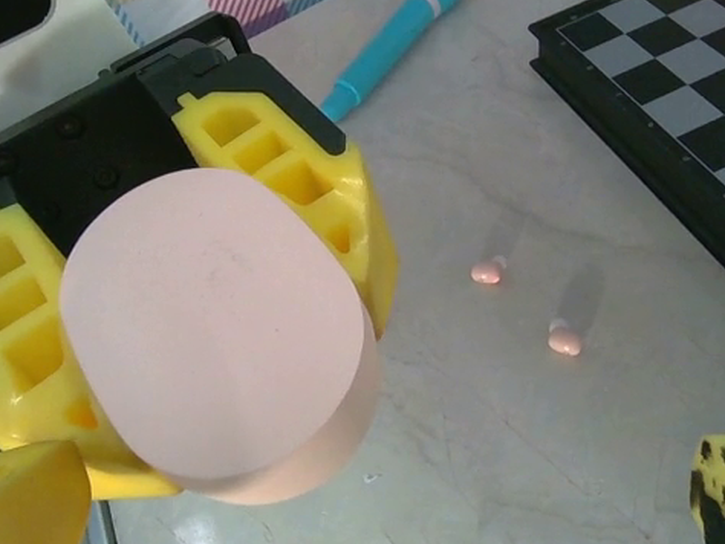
- With an aperture of 10 cm, is the gripper too narrow for the closed pink charging case at x=210, y=327?
- No.
- Does the closed pink charging case at x=210, y=327 need to be pushed right or left to be horizontally centred in the photo?
- Right.
